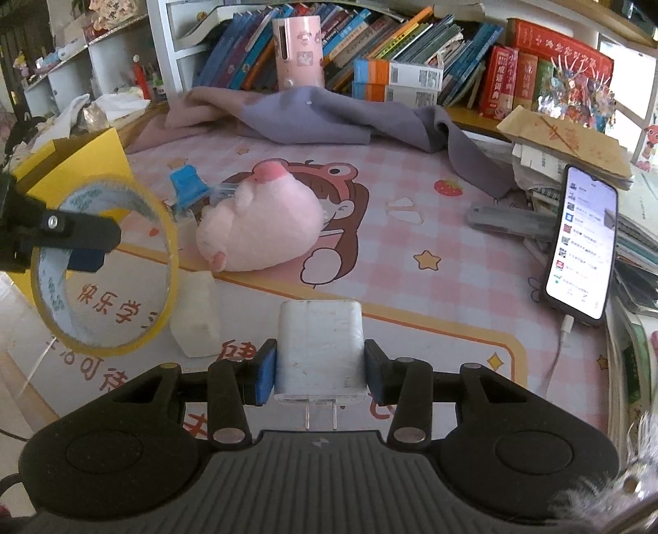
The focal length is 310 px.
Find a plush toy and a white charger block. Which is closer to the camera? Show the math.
Plush toy: at (262, 222), depth: about 22.3 cm
White charger block: at (320, 349), depth: about 12.6 cm
Depths: 12.6 < 22.3
Closer: white charger block
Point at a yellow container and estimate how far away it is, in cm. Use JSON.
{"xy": [82, 164], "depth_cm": 25.8}
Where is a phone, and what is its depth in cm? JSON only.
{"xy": [582, 242], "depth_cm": 20.6}
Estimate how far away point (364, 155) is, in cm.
40.2
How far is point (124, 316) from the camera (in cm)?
23.8
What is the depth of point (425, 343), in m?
0.21
